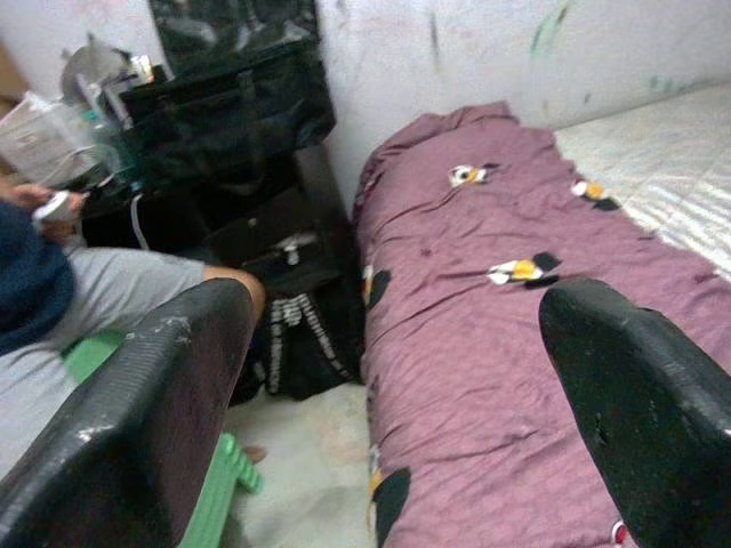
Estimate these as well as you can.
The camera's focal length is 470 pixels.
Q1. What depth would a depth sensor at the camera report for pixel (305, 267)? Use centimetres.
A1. Around 118.5 cm.

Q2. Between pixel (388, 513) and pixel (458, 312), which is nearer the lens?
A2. Pixel (388, 513), I think.

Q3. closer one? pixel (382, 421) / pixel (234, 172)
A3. Closer: pixel (382, 421)

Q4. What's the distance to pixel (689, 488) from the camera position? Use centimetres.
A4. Roughly 5.8 cm.

